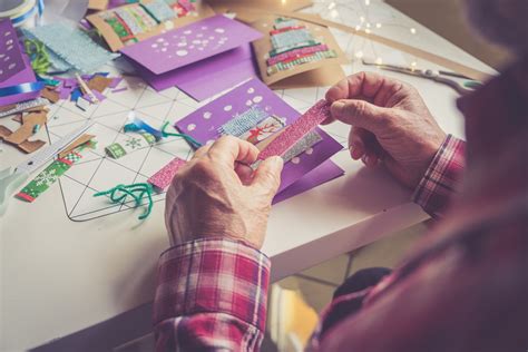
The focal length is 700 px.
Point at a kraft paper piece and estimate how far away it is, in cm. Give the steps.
Location: (299, 70)
Edges: (253, 47), (342, 70)
Apparent span = √((342 − 253)² + (70 − 47)²) = 92 px
Physical span ≈ 12.1 cm
Distance from the camera = focal length × physical span ÷ apparent span = 700 × 12.1 ÷ 92 = 92.1 cm
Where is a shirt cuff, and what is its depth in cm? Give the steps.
Location: (213, 281)
Edges: (158, 280), (269, 282)
Apparent span = √((269 − 158)² + (282 − 280)²) = 111 px
Physical span ≈ 10.6 cm
Distance from the camera = focal length × physical span ÷ apparent span = 700 × 10.6 ÷ 111 = 66.8 cm
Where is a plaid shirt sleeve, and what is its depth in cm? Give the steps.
Location: (441, 177)
Edges: (427, 212), (459, 139)
Apparent span = √((459 − 427)² + (212 − 139)²) = 80 px
Physical span ≈ 8.7 cm
Distance from the camera = focal length × physical span ÷ apparent span = 700 × 8.7 ÷ 80 = 76.1 cm
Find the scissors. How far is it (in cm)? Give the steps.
Location: (434, 77)
Edges: (363, 60), (480, 86)
Apparent span = √((480 − 363)² + (86 − 60)²) = 120 px
Physical span ≈ 15.7 cm
Distance from the camera = focal length × physical span ÷ apparent span = 700 × 15.7 ÷ 120 = 91.6 cm
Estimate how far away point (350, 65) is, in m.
0.950
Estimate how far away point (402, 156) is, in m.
0.785
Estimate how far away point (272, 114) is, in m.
0.863
